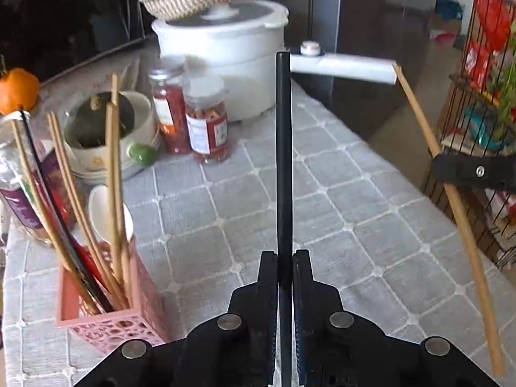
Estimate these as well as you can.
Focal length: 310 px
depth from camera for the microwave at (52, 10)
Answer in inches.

15 in.

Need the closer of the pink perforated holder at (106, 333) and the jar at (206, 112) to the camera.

The pink perforated holder.

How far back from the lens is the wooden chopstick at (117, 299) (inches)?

9 in.

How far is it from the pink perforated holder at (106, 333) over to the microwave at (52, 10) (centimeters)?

55 cm.

